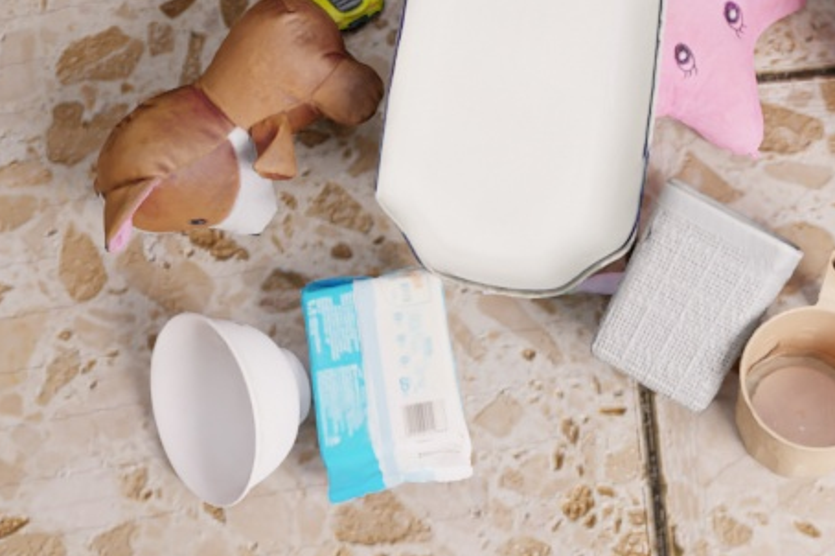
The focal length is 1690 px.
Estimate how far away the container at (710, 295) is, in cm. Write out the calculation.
Opposite edges: (735, 213), (638, 383)
True size ≈ 11.8 cm
Size in pixels = √((735 − 638)² + (383 − 213)²) = 196 px
Depth = focal length × true size ÷ size in pixels = 1690 × 11.8 ÷ 196 = 101.7 cm
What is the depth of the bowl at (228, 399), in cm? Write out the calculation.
Opposite edges: (228, 320), (228, 507)
True size ≈ 11.4 cm
Size in pixels = 507 − 320 = 187 px
Depth = focal length × true size ÷ size in pixels = 1690 × 11.4 ÷ 187 = 103.0 cm
